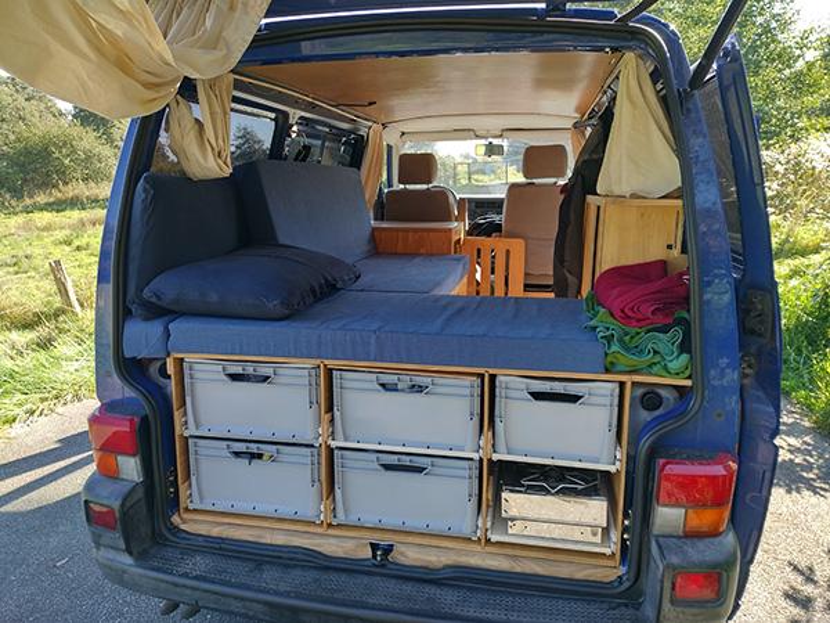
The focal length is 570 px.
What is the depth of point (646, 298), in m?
1.775
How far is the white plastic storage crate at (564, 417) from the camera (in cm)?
166.6
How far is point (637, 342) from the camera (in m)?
1.572
